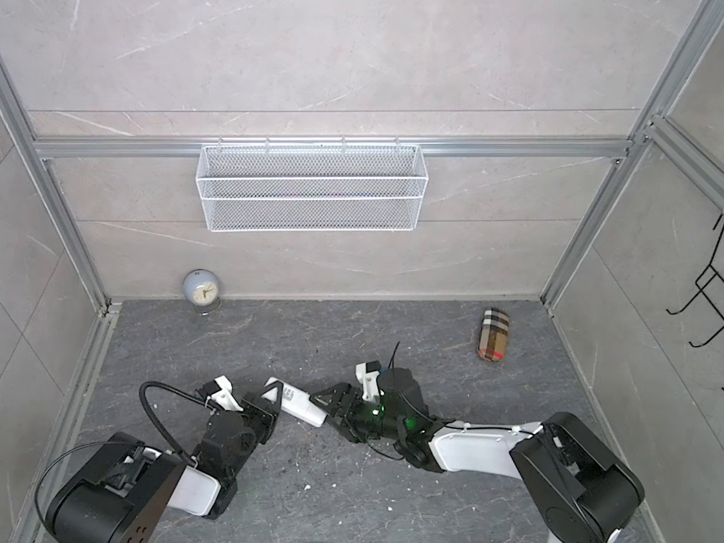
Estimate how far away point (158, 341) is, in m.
1.148
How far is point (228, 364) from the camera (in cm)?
109.5
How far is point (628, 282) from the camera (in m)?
0.994
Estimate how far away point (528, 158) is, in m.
0.969
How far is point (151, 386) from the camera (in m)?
0.814
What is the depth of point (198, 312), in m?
1.199
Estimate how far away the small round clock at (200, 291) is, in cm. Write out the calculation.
Edge pixels: (200, 267), (200, 315)
Physical span ≈ 12.2 cm
Apparent span = 315 − 267 = 48 px
Focal length ≈ 470 px
Distance = focal length × physical span ÷ apparent span = 470 × 12.2 ÷ 48 = 119.5 cm
